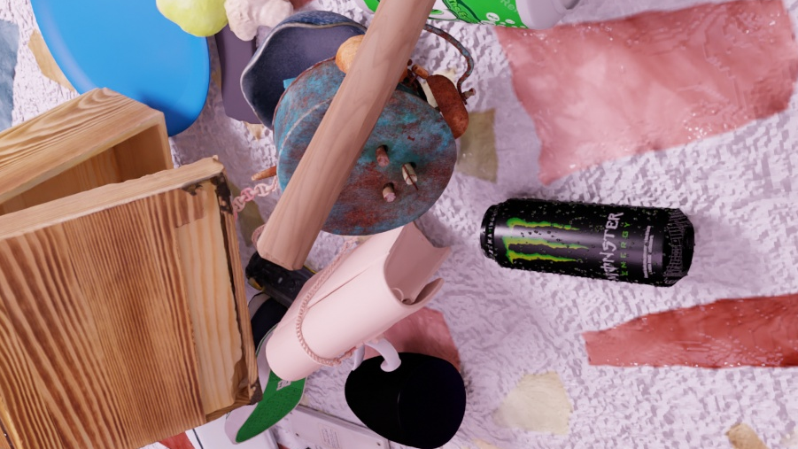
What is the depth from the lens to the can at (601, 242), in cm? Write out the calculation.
Edges: (480, 234), (693, 249)
Physical size across the view: about 15.0 cm
Apparent size = sqrt((693 - 480)^2 + (249 - 234)^2) = 214 px
Focal length: about 810 px
Distance from the camera = focal length * physical size / apparent size = 810 * 15.0 / 214 = 56.8 cm
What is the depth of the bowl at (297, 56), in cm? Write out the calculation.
Edges: (259, 121), (358, 22)
Physical size across the view: about 10.5 cm
Apparent size = sqrt((358 - 259)^2 + (121 - 22)^2) = 140 px
Distance from the camera = focal length * physical size / apparent size = 810 * 10.5 / 140 = 60.8 cm
